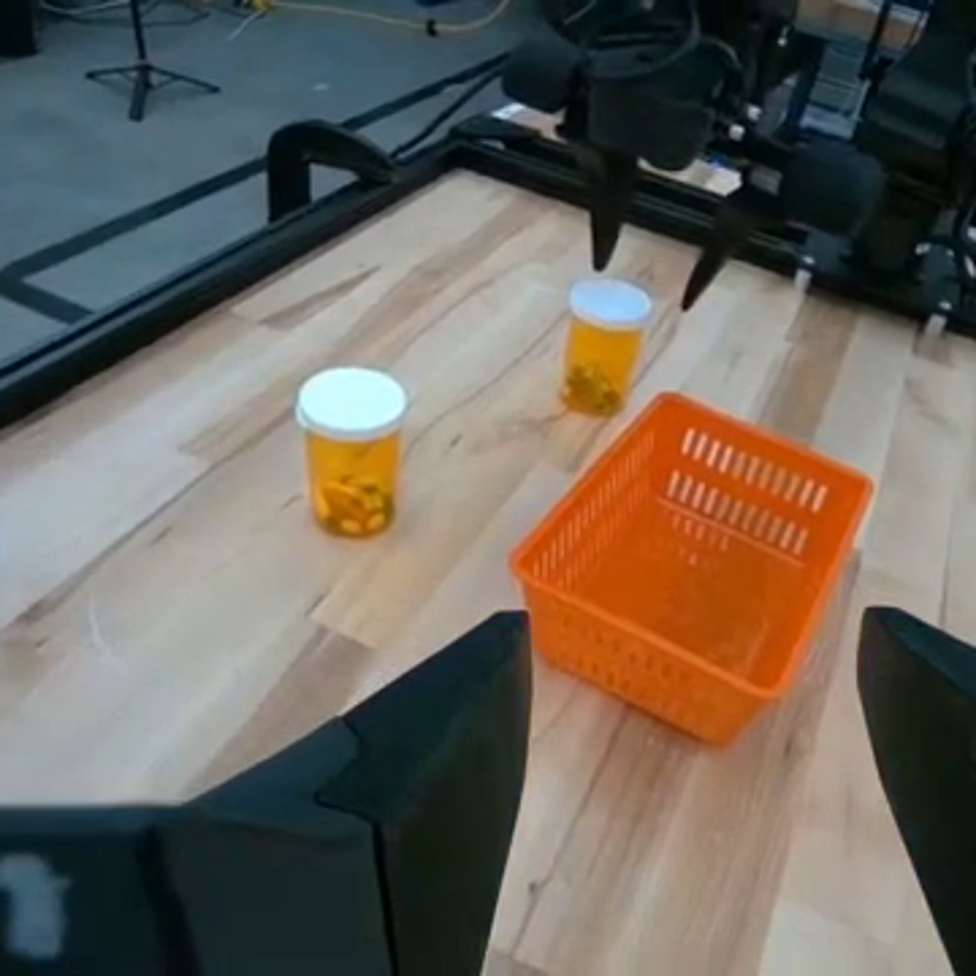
[request] Which direction on screen, down or up, brings the orange basket at pixel (676, 567) to the pill bottle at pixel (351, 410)?
(a) down (b) up
[reply] b
[request] Horizontally, is the gripper on the left of the pill bottle?
(a) Yes (b) No
[reply] b
[request] From the camera's view, to reach the pill bottle, which way must the orange basket at pixel (676, 567) travel horizontally?
(a) left (b) right
[reply] a
[request] If the camera-carrying gripper advances 20 centimeters, do the fingertips travel past the point even with the pill bottle?
(a) Yes (b) No
[reply] b
